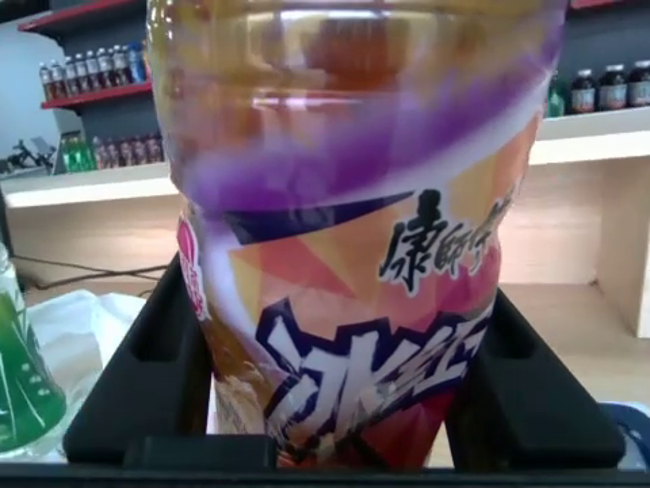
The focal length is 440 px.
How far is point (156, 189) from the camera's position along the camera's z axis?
0.478 m

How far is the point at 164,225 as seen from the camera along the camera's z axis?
598 mm

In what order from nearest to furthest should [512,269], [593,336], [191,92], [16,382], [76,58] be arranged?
[191,92] < [16,382] < [593,336] < [512,269] < [76,58]

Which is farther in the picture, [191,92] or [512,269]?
[512,269]

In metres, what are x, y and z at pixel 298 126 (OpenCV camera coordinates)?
(-0.003, -0.015, 0.055)

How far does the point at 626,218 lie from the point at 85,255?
2.227 ft

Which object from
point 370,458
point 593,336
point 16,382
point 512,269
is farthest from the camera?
point 512,269

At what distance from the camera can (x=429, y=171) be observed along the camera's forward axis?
0.060 meters

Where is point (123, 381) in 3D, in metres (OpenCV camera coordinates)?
(-0.034, 0.023, 0.072)

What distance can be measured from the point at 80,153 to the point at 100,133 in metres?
0.162

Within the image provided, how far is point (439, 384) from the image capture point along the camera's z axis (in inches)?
3.23

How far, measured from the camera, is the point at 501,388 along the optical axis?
76 mm

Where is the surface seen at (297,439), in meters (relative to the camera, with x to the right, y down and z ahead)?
(-0.005, 0.037, 0.083)

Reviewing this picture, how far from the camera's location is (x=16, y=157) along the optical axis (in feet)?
11.331

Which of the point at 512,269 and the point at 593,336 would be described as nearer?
the point at 593,336

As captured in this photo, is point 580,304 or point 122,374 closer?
point 122,374

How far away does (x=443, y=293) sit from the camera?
71 mm

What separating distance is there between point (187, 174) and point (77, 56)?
223.8 cm

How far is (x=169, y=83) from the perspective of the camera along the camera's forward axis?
0.062 metres

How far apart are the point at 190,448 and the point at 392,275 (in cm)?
3.8

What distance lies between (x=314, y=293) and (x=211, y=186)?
22 millimetres

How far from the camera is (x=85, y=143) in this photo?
2.085 metres

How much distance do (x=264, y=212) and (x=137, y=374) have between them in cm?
3.8
